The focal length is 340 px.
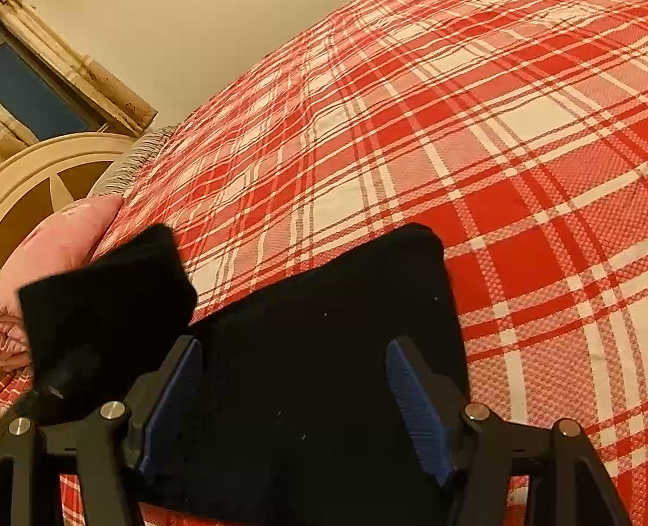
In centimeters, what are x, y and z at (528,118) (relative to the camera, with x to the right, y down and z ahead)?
(14.8, -10.0, 19.7)

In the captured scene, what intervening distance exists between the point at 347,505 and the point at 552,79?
1.035ft

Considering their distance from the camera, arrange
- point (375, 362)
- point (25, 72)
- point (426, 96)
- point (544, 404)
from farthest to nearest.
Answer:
point (25, 72)
point (426, 96)
point (375, 362)
point (544, 404)

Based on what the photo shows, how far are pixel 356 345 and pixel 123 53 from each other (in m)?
2.19

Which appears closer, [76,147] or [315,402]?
[315,402]

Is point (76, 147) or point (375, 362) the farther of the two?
point (76, 147)

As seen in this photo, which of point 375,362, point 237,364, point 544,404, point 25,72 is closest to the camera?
point 544,404

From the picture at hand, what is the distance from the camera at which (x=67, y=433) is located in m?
0.06

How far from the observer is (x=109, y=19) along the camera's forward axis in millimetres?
1345

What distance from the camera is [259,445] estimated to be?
169mm

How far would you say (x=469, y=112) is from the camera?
0.788ft

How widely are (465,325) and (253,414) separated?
0.13 metres

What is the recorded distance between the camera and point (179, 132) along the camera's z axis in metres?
1.26

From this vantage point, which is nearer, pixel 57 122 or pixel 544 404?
pixel 544 404

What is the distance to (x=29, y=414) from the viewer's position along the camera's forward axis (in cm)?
10.9

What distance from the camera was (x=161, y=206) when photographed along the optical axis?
0.64m

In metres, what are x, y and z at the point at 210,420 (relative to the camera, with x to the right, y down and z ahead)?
(-0.073, 0.105, 0.201)

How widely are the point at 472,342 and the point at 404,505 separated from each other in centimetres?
7.9

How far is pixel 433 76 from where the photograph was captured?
0.31 m

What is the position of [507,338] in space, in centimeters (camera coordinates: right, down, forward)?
(8.3, 3.4, 13.7)

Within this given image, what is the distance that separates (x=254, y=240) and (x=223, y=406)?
0.17 meters

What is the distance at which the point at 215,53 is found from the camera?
1.65m

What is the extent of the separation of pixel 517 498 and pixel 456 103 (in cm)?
28.4
